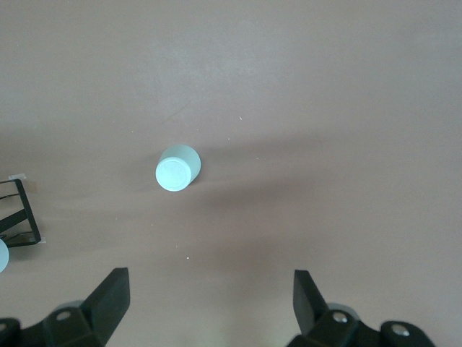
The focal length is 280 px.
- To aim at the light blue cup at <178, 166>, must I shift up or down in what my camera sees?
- up
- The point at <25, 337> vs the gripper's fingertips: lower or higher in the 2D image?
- lower
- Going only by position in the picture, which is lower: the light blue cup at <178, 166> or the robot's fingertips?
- the robot's fingertips
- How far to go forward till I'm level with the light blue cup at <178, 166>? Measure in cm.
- roughly 28.0 centimetres
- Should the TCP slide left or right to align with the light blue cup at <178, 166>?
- left
